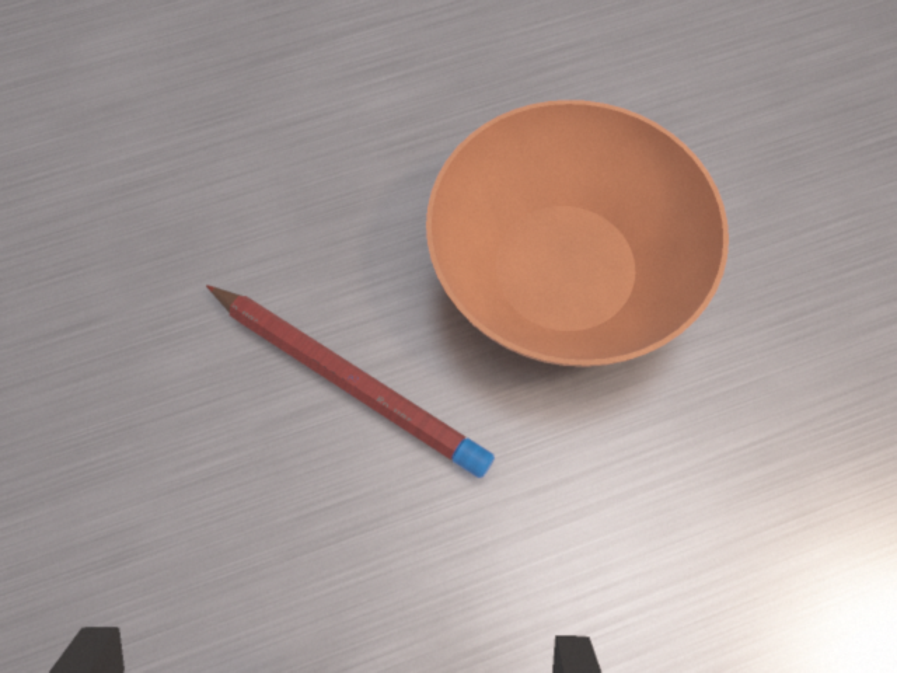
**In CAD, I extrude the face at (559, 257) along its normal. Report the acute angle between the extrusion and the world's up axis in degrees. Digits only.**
0

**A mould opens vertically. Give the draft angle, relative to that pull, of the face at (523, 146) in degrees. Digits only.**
34

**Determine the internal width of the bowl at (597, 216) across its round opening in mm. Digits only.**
93

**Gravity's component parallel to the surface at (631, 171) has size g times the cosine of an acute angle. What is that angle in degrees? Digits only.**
38

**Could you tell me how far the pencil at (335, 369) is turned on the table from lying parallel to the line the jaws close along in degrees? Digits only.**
33

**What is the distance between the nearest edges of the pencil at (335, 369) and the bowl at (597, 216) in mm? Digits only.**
32

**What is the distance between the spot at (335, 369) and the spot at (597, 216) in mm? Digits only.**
110

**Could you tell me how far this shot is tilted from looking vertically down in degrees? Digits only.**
22

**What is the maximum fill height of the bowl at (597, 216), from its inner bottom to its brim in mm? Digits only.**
31

